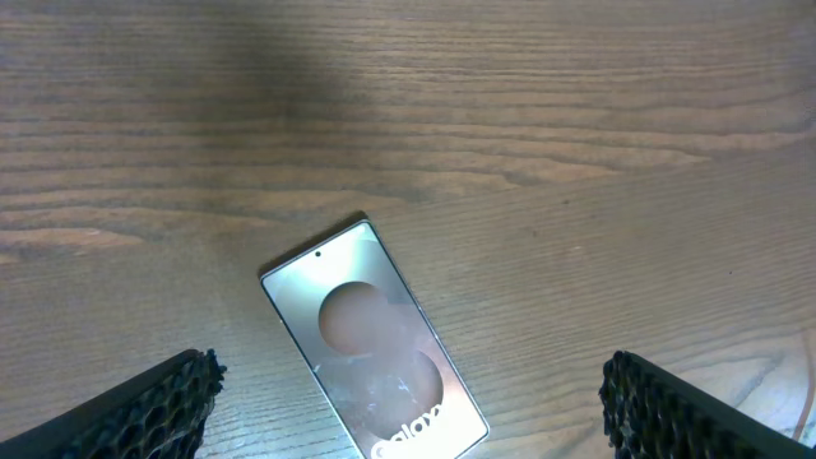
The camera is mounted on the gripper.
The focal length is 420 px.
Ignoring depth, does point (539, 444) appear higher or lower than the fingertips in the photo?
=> lower
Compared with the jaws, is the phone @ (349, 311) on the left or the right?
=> left
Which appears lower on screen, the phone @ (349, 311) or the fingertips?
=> the fingertips
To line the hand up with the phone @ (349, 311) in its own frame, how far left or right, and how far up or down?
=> left: 3.7 cm, down: 8.6 cm
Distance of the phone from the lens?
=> 25.6 cm
